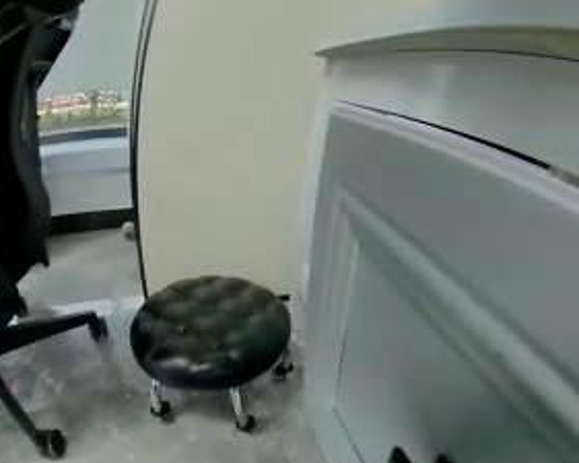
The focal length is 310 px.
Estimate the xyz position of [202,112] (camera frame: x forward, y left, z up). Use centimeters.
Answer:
(96.3, 25.4, 34.0)

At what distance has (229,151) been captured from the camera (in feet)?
3.26

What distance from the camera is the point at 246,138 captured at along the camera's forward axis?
3.261 feet

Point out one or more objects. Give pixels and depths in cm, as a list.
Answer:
- black round stool (213, 319): 65.9 cm

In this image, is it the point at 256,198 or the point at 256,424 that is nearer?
the point at 256,424

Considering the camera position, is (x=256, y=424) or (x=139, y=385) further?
(x=139, y=385)

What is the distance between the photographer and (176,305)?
2.315 feet

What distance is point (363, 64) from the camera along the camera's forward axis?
1.815 ft

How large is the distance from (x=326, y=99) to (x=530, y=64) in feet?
1.69

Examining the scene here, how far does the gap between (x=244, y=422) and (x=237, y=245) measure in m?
0.57

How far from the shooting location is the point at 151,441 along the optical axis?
598 millimetres

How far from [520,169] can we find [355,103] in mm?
392

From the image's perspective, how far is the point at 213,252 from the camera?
3.393 ft

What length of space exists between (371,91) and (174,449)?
0.77 meters

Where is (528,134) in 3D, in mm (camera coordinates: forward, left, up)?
(227, -197, 101)

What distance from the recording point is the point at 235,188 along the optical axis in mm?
1015

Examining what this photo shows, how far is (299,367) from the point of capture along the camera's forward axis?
0.80 m

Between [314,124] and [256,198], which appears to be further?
[256,198]
